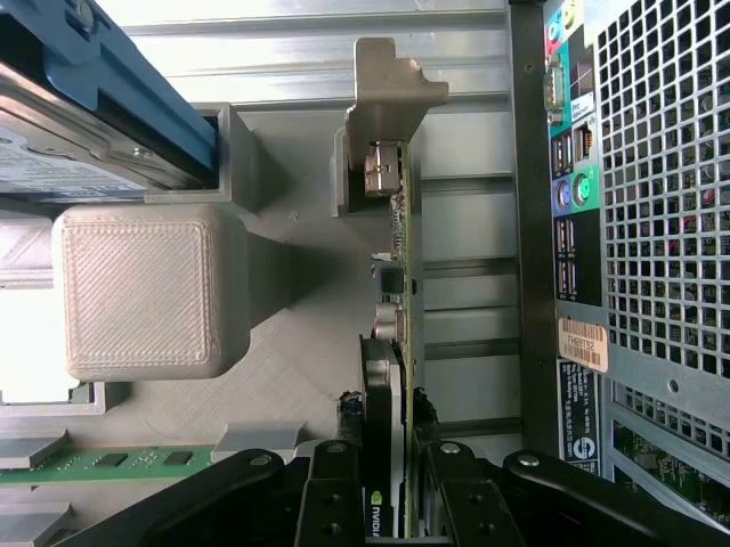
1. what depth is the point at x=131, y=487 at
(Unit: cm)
21.2 centimetres
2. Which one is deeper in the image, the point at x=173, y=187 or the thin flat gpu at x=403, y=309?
the point at x=173, y=187
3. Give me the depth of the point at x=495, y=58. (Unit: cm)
21.6 centimetres
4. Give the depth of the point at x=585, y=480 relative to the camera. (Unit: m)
0.092 metres
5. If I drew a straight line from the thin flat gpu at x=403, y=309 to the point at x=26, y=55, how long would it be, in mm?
108 millimetres
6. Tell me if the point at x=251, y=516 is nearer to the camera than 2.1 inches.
no
